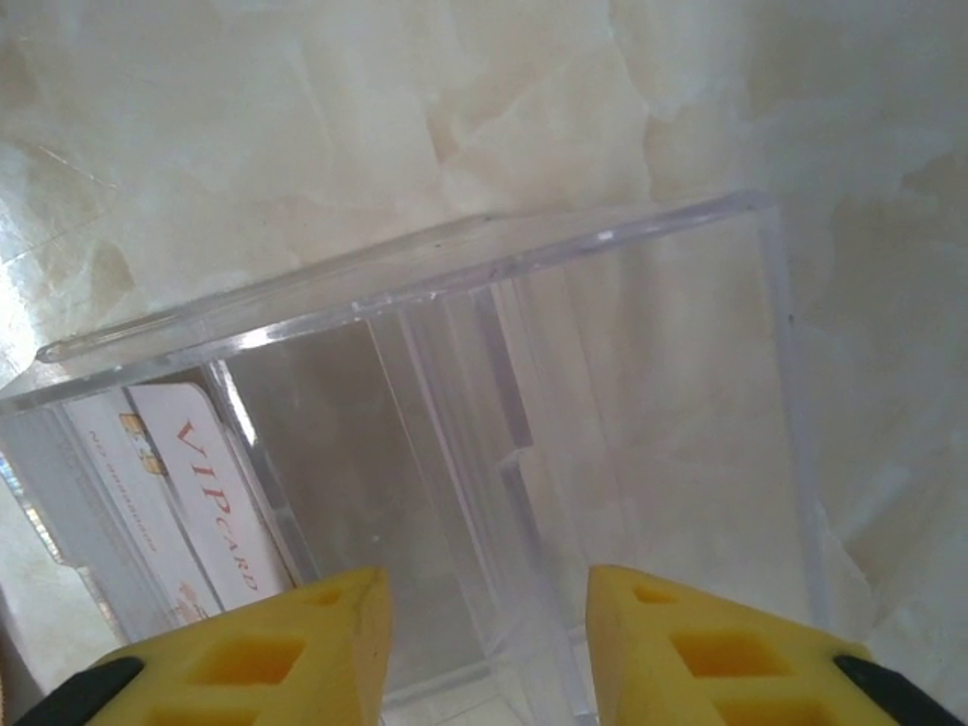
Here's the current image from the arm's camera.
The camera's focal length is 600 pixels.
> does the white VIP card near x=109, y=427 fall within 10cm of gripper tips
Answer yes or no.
Yes
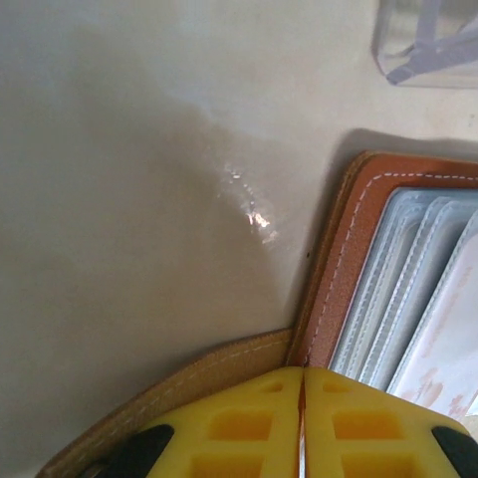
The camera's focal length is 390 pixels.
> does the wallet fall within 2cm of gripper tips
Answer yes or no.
No
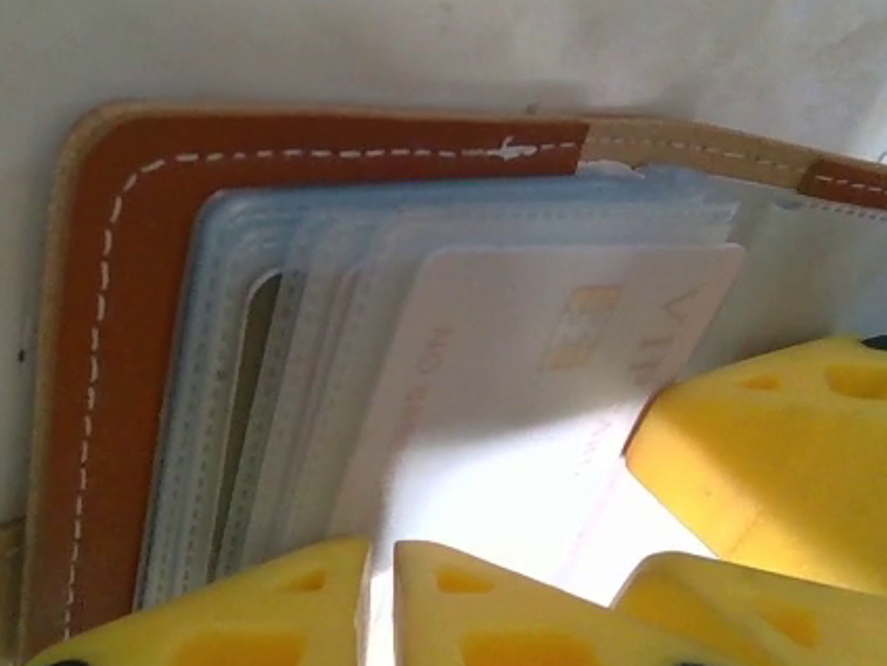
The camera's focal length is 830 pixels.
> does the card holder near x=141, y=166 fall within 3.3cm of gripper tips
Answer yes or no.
No
